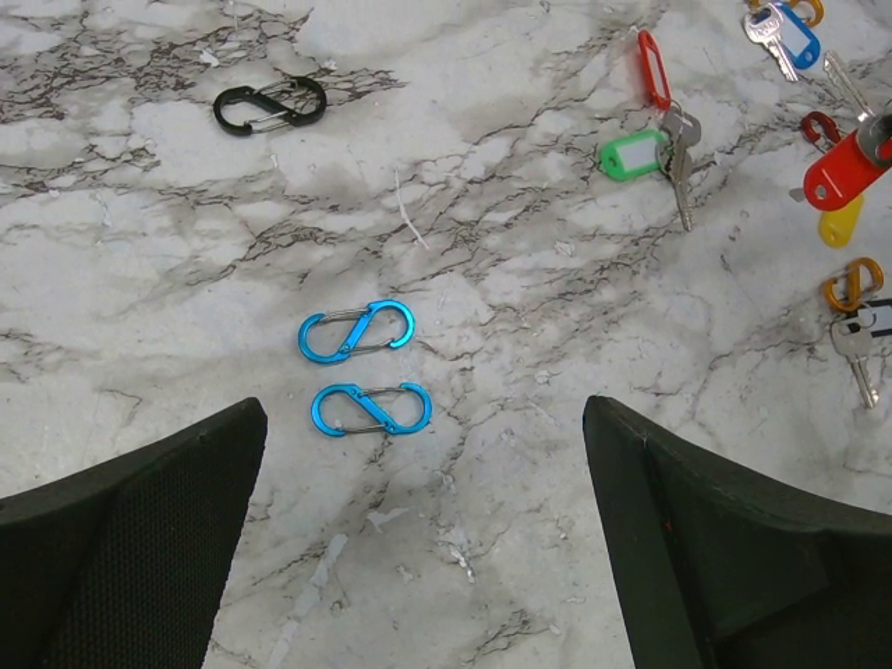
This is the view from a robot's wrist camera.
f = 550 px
[request] Which direction, left or right, do you sweep the red tag located at column 843, row 173 to get it farther from the gripper, as the camera sees it?
[reply] right
[request] Splitting the picture with one vertical line so the red clip located at column 658, row 84 and the red tag located at column 843, row 173 land on different sides, which side gets the red clip located at column 658, row 84: right or left?
[reply] left
[request] If the wrist camera were rolled a half turn about its viewing axis before the shot, which side of the black clip located at column 243, row 94 would the red clip located at column 658, row 84 appear on, right or left?
[reply] left
[request] If the arm must stay on the far side of the green tag located at column 630, row 156 from the black clip located at column 243, row 94, which side of the green tag located at column 630, row 156 should it be on, right or left?
[reply] right
[request] Which object has less sideways clearance from the picture's right border, the small blue metal S-shaped clip located at column 364, row 317 or the green tag located at column 630, row 156?
[reply] the green tag
